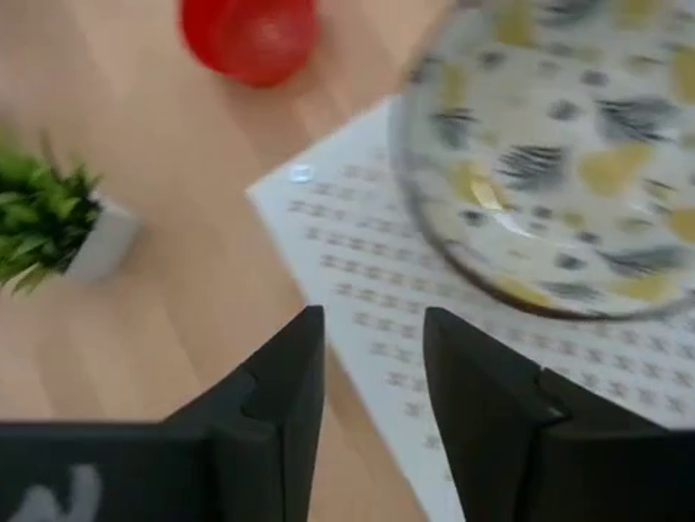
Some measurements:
(1) does pixel (382, 471) exceed 21 cm in distance from the camera
Solution: Yep
(2) How far from pixel (506, 105) is pixel (382, 471)?
Solution: 29.9 cm
(3) Depth-wise, pixel (110, 324) or pixel (532, 89): which comes first?
Solution: Pixel (532, 89)
(4) Say how much deeper pixel (62, 224) sits than pixel (506, 105).
Solution: 13.7 cm
(5) does pixel (607, 250) exceed 10 cm in distance from the camera
Solution: Yep
(6) Please tell me the depth of pixel (390, 371) as seen from the camera.
Solution: 23.5 cm
(7) What's the length of the vector from pixel (532, 89) to pixel (62, 224)?
Solution: 31.3 cm
(8) How far is it from pixel (110, 324) over to pixel (607, 250)?
Solution: 40.6 cm
